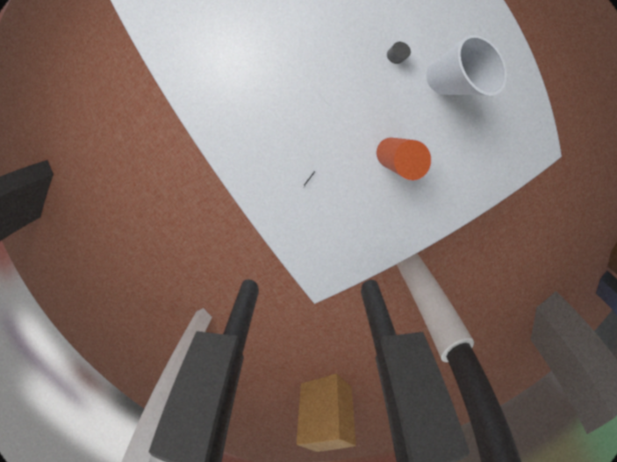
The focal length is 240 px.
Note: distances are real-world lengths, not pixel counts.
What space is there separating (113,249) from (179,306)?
570mm

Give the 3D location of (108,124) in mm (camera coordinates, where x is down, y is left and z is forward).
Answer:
(-556, 1043, 829)

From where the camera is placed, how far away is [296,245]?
1.163 ft

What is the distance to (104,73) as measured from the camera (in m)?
0.707

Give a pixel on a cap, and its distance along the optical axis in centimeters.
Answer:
(398, 53), 21.3 centimeters

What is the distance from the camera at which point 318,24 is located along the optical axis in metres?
0.225

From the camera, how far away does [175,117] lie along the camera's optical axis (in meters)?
0.834

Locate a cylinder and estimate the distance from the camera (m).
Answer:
(405, 157), 0.220 m

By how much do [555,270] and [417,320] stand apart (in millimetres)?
1269

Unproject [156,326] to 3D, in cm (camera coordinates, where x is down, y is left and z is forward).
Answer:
(69.9, 111.3, 138.3)

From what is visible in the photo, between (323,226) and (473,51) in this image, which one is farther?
(323,226)

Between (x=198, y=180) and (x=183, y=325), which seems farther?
(x=183, y=325)

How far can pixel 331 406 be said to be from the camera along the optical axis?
123.4cm

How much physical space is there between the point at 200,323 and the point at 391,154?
1314 millimetres

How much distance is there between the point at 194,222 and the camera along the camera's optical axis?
3.386 ft

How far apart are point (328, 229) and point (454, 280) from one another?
112.3 centimetres

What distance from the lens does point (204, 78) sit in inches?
10.13

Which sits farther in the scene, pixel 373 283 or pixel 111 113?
pixel 111 113

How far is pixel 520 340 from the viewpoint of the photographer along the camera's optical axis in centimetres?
138.4
